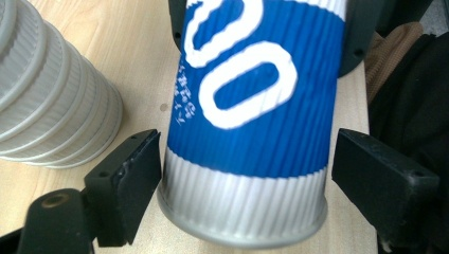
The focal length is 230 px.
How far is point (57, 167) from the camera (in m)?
0.160
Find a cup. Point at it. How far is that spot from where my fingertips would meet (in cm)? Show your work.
Where the fingertips would meet: pixel (244, 142), depth ≈ 11.4 cm
Cup: pixel (240, 193), depth ≈ 6.7 cm
Forward = object depth − fingertip depth = 6.7 − 11.4 = -4.7 cm
Right of the fingertips ≈ -0.5 cm
Down from the fingertips ≈ 1.2 cm
Straight-line distance = √(forward² + right² + down²) = √((-4.7)² + (-0.5)² + 1.2²) = 4.9 cm
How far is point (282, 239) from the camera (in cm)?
7.7
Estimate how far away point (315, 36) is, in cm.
6.3
